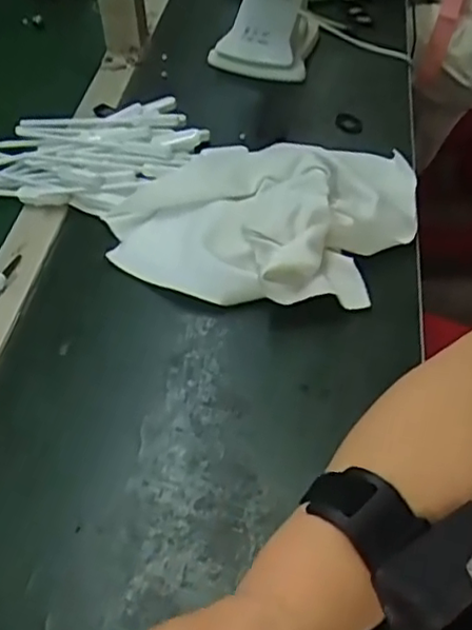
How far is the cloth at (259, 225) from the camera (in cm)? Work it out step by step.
Edge pixels: (102, 219), (416, 229)
Real size ≈ 25.7 cm
Size in pixels = √((416 − 102)² + (229 − 219)²) = 314 px
Focal length ≈ 670 px
Depth = focal length × real size / size in pixels = 670 × 25.7 / 314 = 54.8 cm
